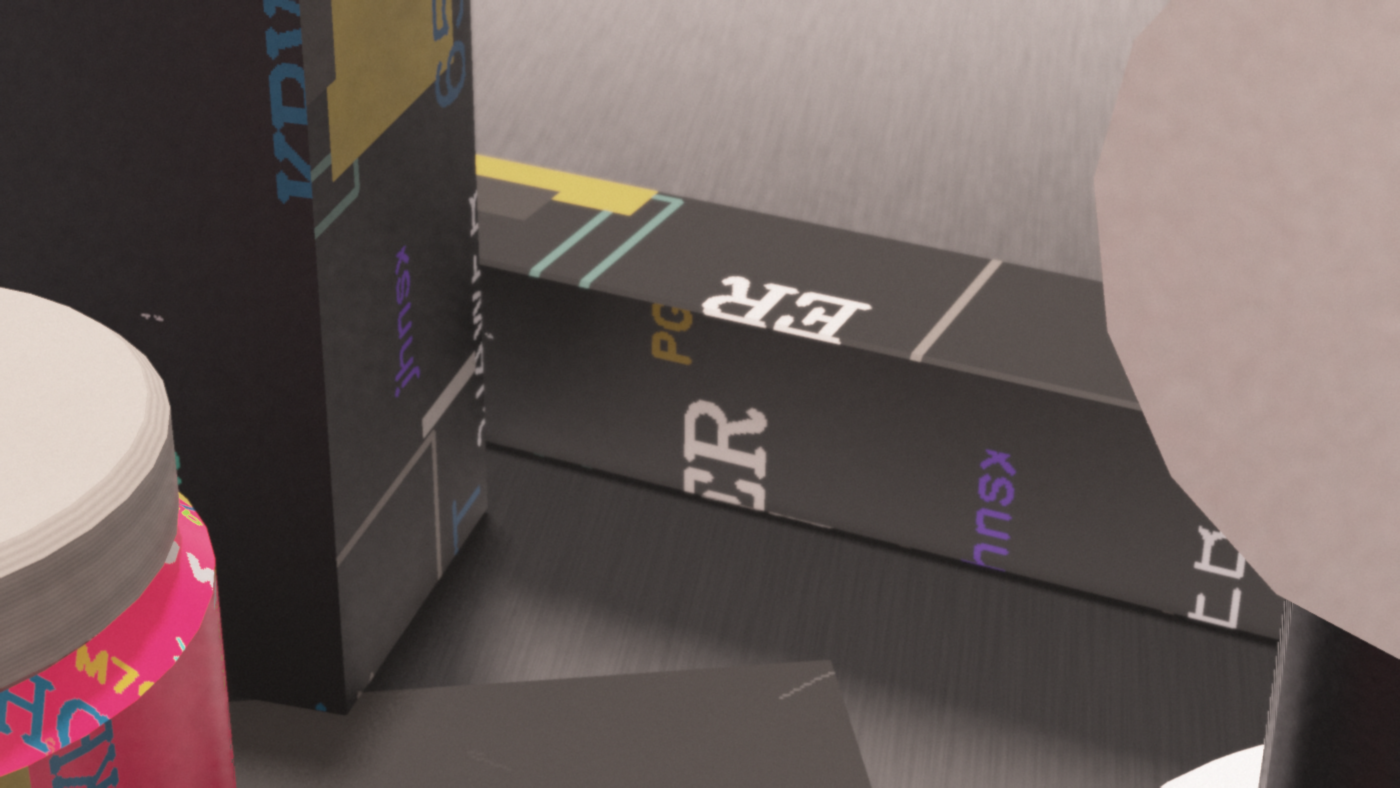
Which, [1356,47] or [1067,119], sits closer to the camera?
[1356,47]

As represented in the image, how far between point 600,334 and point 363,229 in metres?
0.083

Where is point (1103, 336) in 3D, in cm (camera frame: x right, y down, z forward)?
(6.8, -1.0, 42.5)

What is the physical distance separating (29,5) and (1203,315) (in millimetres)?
179

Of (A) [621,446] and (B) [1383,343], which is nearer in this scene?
(B) [1383,343]

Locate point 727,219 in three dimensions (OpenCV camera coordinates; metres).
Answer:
(0.005, -0.032, 0.465)

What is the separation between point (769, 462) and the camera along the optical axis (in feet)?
1.444

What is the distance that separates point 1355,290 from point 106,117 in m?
0.189

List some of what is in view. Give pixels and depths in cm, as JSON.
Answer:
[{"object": "box", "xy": [839, 387], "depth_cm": 42.7}]

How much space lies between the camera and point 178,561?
0.828ft

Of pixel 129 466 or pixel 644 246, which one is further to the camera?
pixel 644 246

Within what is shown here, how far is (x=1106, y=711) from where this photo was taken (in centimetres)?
39.5

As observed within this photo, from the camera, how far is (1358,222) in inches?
8.95

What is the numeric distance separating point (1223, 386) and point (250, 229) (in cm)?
15.8

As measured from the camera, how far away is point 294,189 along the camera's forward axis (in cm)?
34.9

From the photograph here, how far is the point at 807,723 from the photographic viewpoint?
391mm

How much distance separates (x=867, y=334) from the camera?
0.425 metres

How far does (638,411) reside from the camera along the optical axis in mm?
448
